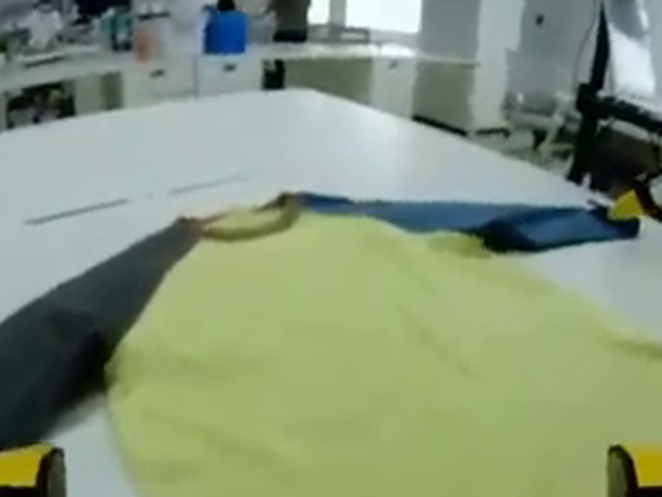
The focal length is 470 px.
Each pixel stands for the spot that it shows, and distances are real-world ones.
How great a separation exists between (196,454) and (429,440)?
0.126 meters

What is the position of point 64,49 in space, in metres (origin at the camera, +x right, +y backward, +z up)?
(-2.893, -4.154, 2.179)

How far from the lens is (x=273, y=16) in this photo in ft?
13.030

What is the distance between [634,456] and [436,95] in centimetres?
429.7

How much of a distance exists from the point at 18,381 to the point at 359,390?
0.718ft

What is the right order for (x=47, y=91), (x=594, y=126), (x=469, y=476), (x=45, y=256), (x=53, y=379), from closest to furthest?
(x=469, y=476)
(x=53, y=379)
(x=45, y=256)
(x=594, y=126)
(x=47, y=91)

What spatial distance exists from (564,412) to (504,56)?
14.567ft

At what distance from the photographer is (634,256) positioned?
45.6cm

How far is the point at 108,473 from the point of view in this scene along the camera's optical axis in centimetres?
20.1

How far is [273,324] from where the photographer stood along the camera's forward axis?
0.322m

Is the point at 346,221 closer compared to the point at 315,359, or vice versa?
the point at 315,359

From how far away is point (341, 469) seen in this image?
21.9cm

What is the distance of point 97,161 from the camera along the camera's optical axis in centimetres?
64.3

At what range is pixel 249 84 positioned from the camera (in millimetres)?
2504

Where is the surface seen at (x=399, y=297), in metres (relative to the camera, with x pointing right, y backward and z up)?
(0.053, -0.361, -0.038)

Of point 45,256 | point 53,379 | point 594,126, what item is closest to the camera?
point 53,379

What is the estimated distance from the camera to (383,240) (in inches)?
17.29

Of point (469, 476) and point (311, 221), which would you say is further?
point (311, 221)

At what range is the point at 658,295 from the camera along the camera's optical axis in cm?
38.1

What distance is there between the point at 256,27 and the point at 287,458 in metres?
4.033

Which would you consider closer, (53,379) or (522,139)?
(53,379)

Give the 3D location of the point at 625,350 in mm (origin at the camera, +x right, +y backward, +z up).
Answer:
(230, -306, -79)

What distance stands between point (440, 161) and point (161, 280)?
49.4 centimetres
